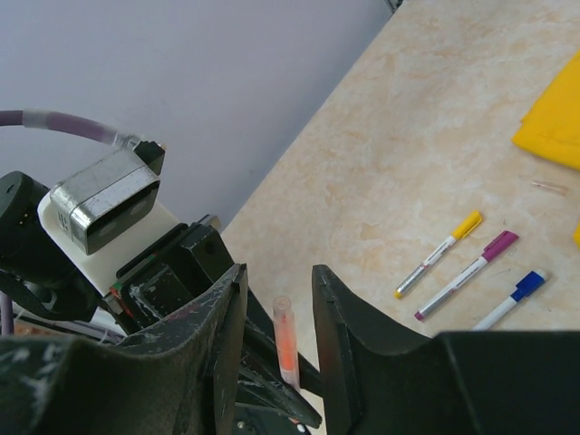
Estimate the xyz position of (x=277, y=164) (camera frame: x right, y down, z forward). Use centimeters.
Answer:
(-2.6, -12.0, 76.5)

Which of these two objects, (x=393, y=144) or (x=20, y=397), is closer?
(x=20, y=397)

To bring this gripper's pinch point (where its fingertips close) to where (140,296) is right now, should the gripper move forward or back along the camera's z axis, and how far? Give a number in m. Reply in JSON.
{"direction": "forward", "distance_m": 0.025}

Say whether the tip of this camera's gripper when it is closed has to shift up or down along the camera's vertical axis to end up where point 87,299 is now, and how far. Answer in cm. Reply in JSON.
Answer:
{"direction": "down", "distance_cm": 4.0}

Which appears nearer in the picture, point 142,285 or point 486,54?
point 142,285

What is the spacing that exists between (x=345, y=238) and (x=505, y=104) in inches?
11.15

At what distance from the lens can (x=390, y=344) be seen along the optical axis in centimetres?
6.6

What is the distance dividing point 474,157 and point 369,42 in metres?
0.496

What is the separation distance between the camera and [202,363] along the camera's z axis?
0.227ft

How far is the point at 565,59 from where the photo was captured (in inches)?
17.59

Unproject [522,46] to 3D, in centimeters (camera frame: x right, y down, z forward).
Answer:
(33.0, -24.7, 49.8)

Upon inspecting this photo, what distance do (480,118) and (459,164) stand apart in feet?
0.252

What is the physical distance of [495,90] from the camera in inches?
19.38

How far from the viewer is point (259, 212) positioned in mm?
721

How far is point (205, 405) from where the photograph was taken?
0.071 m

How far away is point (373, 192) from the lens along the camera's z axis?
1.799 ft

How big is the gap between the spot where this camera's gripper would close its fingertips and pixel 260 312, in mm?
70

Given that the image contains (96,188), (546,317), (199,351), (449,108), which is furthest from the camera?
(449,108)

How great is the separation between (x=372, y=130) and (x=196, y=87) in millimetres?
348

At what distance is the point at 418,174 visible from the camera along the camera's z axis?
0.511 m

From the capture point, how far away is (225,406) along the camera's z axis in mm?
92

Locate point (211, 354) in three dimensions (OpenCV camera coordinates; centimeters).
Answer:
(-1.7, 2.9, 7.8)

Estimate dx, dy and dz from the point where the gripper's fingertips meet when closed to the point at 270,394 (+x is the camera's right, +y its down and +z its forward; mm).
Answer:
(-7, 75, 44)

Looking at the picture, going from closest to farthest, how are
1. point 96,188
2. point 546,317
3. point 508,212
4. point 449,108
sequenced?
point 96,188 → point 546,317 → point 508,212 → point 449,108

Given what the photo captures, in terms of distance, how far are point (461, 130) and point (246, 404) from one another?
0.458 meters

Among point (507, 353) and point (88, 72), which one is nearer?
point (507, 353)

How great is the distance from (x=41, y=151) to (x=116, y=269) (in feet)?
1.825
